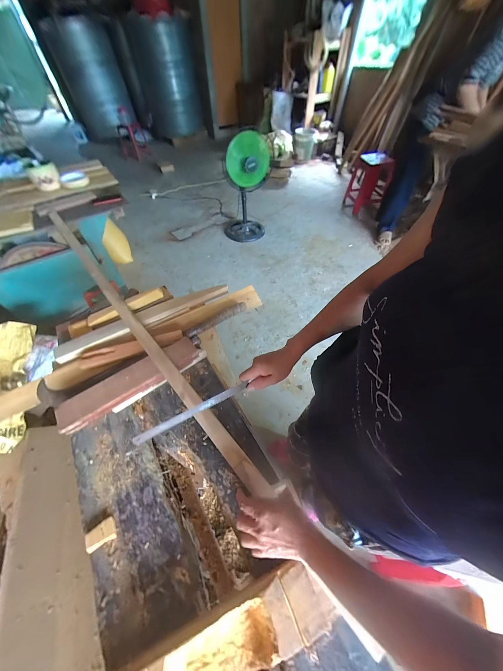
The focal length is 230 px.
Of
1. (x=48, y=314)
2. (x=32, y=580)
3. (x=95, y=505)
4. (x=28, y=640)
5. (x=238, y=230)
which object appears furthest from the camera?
(x=238, y=230)

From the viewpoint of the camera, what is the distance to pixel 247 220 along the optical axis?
2608 millimetres

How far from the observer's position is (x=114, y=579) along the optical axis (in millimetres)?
443

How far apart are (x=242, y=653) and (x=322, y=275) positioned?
2015 millimetres

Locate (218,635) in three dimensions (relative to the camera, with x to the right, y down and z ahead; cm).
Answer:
(-5.6, 50.0, 38.9)

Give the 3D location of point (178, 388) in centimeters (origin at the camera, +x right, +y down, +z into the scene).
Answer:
(-18.2, 13.1, 57.9)

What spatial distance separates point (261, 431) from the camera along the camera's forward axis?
120.6 cm

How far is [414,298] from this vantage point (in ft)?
0.84

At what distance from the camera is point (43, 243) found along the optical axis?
153.8 cm

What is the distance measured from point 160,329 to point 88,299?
874 millimetres

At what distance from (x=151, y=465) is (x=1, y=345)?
1.24 m

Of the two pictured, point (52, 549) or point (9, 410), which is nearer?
point (9, 410)

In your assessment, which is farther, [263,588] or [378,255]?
[378,255]

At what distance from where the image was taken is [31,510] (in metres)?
0.75

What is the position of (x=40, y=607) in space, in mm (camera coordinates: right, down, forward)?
(-563, 724, 621)

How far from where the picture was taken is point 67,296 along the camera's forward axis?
158.7cm

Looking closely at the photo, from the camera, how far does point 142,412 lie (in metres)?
0.65

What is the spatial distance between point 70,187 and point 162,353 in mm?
1532

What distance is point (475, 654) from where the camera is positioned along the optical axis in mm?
216

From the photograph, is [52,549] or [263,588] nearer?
[263,588]

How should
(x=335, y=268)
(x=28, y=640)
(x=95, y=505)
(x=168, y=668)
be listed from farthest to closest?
(x=335, y=268), (x=28, y=640), (x=95, y=505), (x=168, y=668)

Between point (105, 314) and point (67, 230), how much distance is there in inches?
27.13

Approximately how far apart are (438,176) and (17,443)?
2.98 meters
